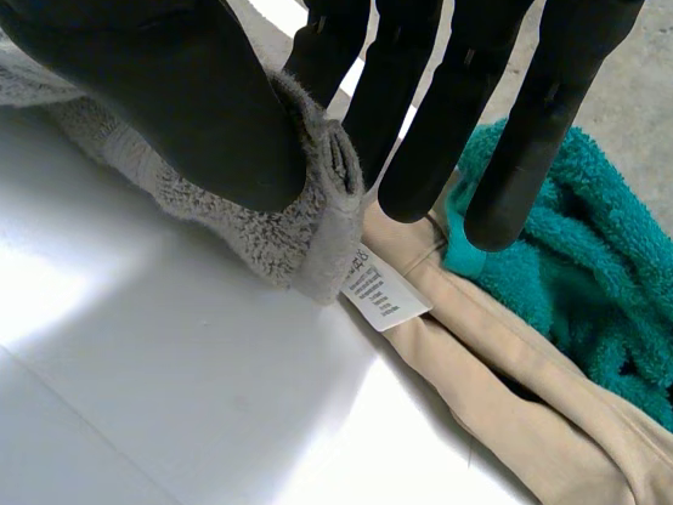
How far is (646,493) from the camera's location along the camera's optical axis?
201mm

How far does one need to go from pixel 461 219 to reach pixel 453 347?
60 millimetres

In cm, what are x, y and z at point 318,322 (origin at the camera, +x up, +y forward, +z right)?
(-3.2, 22.4, -0.8)

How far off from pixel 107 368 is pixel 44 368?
18mm

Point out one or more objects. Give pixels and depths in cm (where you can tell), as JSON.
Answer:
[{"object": "white label", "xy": [383, 294]}, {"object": "beige cloth", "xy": [532, 398], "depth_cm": 20.9}]

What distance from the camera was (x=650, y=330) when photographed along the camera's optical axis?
0.684 ft

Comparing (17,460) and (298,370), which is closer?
(17,460)

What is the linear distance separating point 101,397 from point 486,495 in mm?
174

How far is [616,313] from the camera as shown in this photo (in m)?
0.225

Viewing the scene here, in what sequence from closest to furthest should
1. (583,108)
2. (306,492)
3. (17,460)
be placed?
(17,460), (306,492), (583,108)

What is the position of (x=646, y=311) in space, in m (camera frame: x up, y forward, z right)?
(-0.026, 0.207, 0.137)

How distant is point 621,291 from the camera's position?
20.7 centimetres

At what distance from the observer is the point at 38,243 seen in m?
0.169

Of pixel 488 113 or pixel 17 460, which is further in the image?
pixel 488 113

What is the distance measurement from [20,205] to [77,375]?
2.61 inches

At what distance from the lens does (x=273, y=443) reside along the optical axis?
7.15 inches

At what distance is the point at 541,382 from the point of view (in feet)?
0.670

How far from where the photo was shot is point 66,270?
0.170 meters
